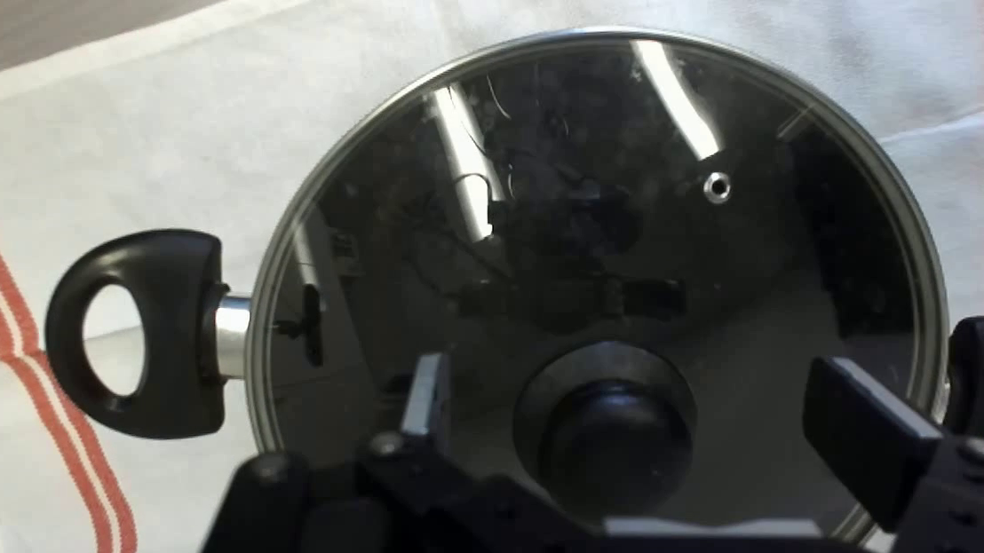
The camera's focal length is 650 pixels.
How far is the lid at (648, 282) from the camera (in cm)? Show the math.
Actual span ≈ 22.6 cm
Edges: (291, 207), (943, 344)
Span in the image = √((943 − 291)² + (344 − 207)²) = 666 px
Distance = focal length × actual span / span in the image = 650 × 22.6 / 666 = 22.1 cm
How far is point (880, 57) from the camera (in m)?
0.30
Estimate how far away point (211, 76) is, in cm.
31.3
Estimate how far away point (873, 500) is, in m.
0.13
